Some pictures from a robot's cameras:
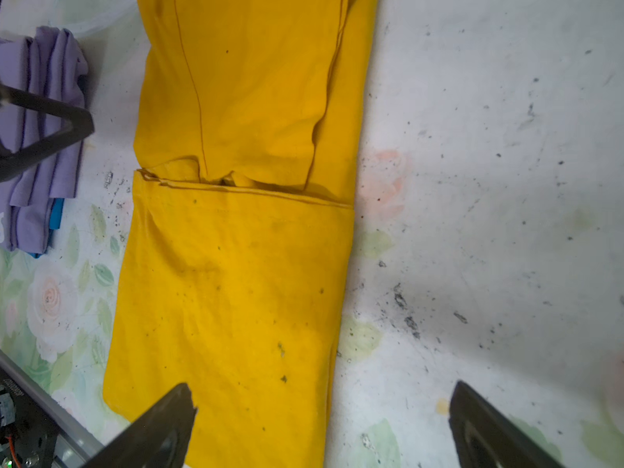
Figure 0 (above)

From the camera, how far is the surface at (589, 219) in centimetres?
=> 12.4 cm
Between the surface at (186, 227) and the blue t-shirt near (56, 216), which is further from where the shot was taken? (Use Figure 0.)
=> the blue t-shirt near (56, 216)
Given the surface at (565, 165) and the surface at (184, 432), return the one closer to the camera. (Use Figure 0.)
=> the surface at (184, 432)
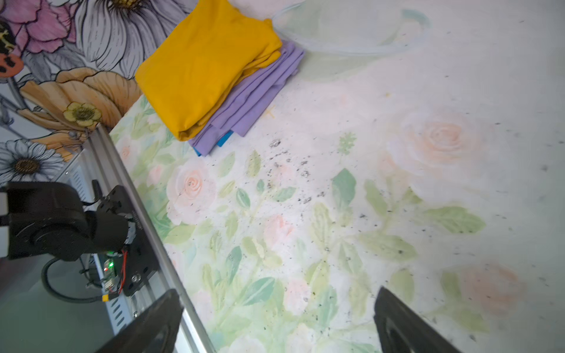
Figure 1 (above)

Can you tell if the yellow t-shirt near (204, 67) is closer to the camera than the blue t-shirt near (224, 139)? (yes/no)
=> yes
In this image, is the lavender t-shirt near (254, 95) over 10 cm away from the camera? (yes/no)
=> yes
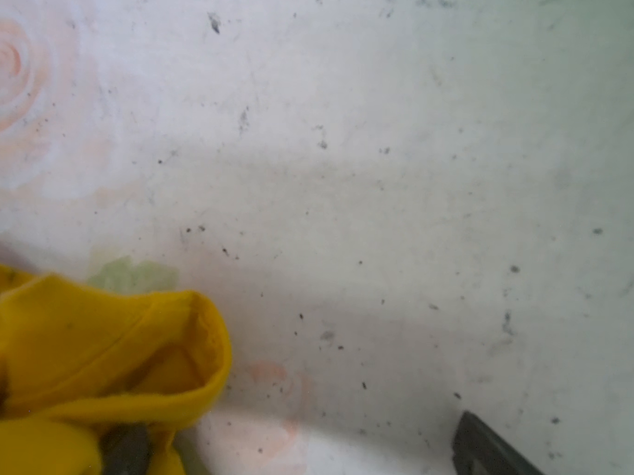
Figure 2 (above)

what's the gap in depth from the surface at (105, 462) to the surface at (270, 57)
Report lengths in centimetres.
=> 3.2 cm
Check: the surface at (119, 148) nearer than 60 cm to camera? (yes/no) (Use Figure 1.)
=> yes
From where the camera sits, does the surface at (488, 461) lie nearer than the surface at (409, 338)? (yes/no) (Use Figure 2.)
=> yes
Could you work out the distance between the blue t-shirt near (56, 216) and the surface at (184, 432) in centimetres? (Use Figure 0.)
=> 35.6 cm
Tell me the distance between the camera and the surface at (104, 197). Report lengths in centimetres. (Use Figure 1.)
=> 39.2 cm
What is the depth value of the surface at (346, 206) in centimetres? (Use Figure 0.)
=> 16.2 cm
